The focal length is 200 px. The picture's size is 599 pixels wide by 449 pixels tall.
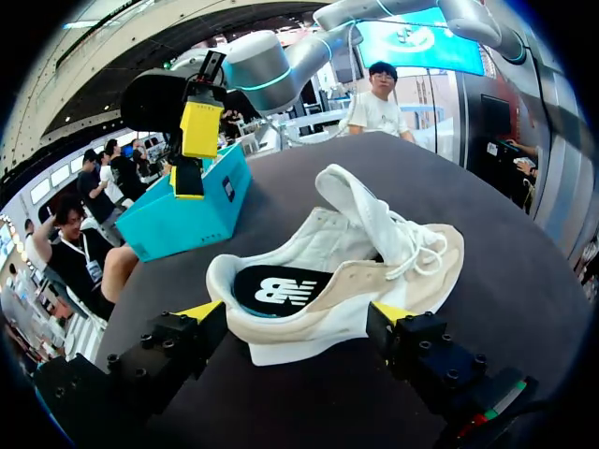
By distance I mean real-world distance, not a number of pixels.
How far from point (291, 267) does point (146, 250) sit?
42.3 centimetres

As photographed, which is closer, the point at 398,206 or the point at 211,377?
the point at 211,377

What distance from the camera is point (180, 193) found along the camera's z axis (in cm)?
11.8

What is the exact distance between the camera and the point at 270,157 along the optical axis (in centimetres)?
85.9

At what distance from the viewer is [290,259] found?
7.70 inches

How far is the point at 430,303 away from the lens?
0.501 feet

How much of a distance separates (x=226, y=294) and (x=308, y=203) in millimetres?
321

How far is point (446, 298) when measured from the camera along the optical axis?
0.584 feet

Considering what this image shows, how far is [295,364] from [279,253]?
0.123 m

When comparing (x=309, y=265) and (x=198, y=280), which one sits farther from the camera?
(x=198, y=280)

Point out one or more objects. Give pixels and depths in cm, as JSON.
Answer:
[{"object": "black insole", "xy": [281, 288], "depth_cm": 17.2}, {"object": "teal shoebox", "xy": [187, 215], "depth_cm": 35.2}]

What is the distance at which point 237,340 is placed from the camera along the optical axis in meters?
0.210

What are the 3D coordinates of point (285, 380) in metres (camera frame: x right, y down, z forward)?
(-0.012, 0.156, 0.161)

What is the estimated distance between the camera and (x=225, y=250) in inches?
14.57

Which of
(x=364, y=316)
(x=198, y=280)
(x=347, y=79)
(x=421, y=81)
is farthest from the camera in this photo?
(x=347, y=79)

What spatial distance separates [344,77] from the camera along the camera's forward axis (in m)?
4.443

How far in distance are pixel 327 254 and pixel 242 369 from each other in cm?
16.3

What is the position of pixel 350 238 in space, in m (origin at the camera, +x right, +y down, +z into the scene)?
(0.050, 0.010, 0.184)
